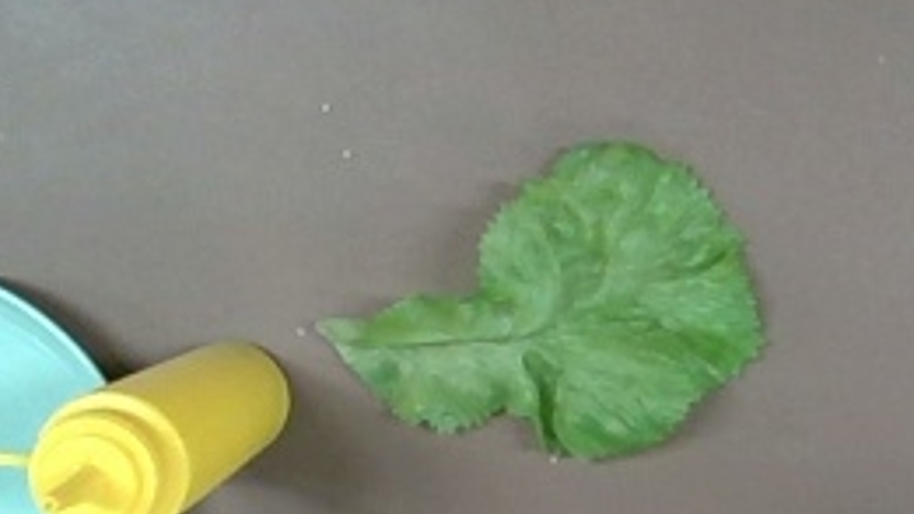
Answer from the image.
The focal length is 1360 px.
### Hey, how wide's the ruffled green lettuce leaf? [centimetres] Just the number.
14.8

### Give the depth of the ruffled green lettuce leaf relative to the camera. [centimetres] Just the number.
53.8

